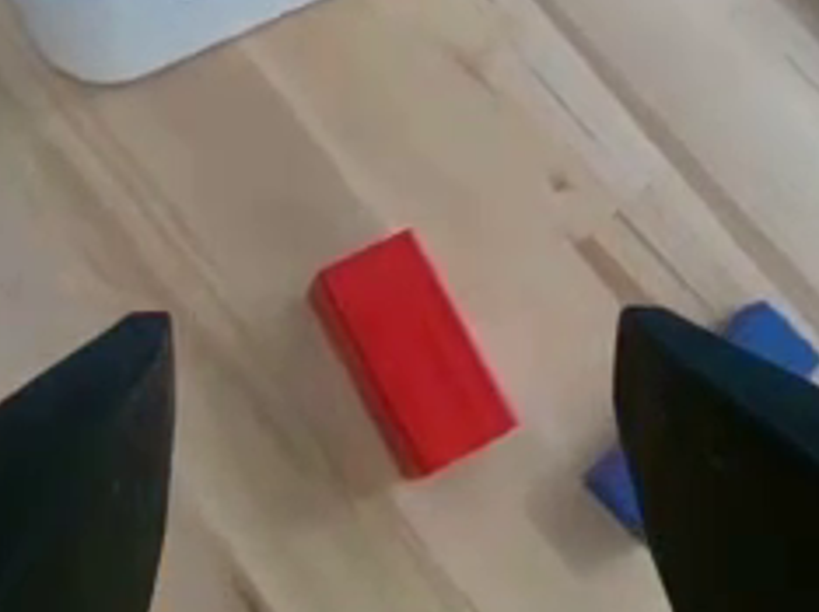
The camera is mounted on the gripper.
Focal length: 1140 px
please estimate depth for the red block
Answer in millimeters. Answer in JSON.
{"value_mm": 300}
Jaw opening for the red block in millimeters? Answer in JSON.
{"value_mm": 34}
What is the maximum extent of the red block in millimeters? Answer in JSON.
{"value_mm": 60}
